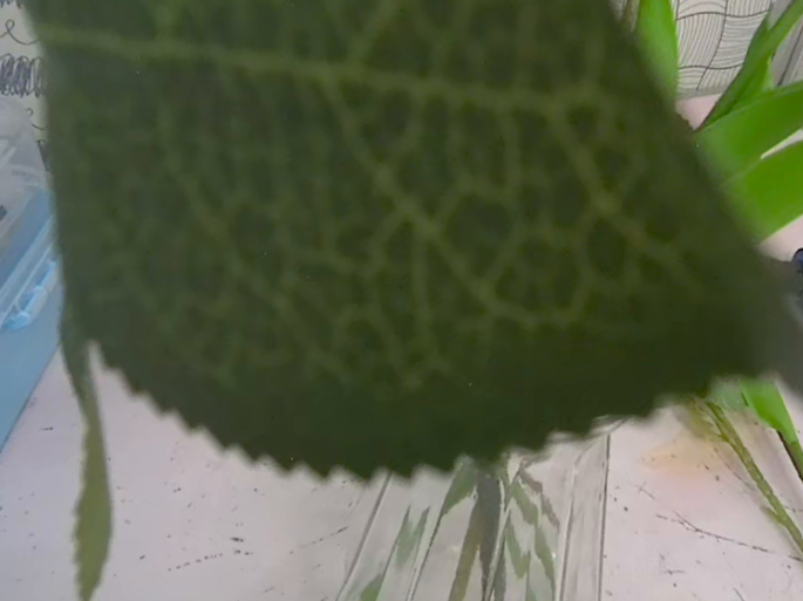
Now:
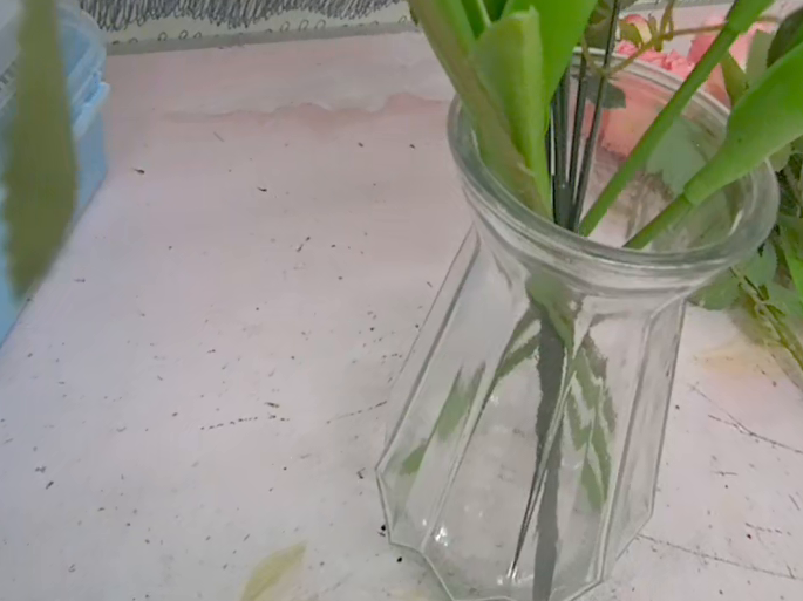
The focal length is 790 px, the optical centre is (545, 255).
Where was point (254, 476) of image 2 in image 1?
out of view
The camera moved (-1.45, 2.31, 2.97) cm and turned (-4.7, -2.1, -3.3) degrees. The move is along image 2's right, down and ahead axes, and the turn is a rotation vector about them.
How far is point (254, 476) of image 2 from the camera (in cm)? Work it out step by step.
Same point in image 1: out of view, so can't triangulate
Depth by eye ≈ 32.2 cm
